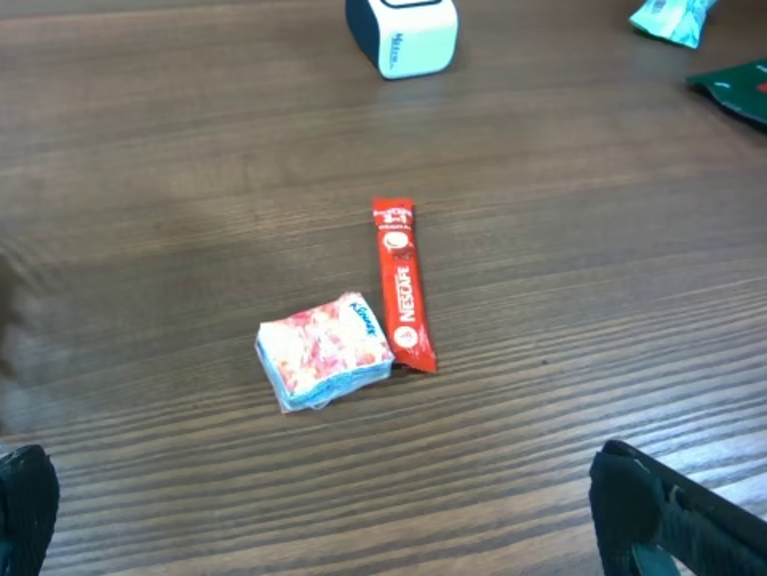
Question: What's the approach distance from the fingertips to the red-and-white packet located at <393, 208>, in millimetres? Tell me briefly.
Answer: 322 mm more.

Question: The distance from the gripper fingertips to the package located at <321, 349> is what, in millimetres? Tell me briefly.
Answer: About 209 mm straight-line.

Question: Sideways adjustment for the red-and-white packet, in millimetres? Answer in a sentence.
Answer: It's 53 mm right.

